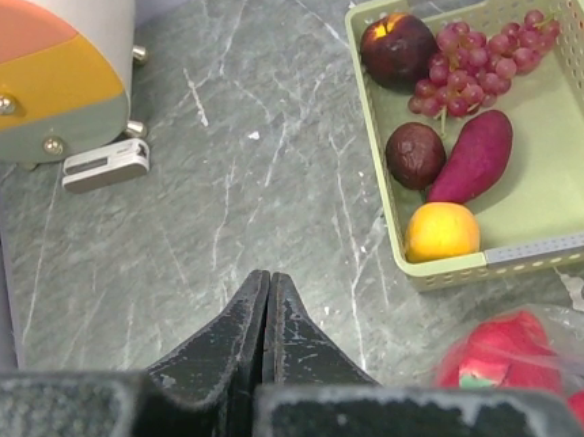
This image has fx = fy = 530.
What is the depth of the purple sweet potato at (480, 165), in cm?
47.1
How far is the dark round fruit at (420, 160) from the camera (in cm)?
48.6
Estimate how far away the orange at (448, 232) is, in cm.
42.7
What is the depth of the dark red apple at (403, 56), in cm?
52.3
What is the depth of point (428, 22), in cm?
53.3
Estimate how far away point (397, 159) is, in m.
0.495
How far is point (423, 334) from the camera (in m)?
0.461
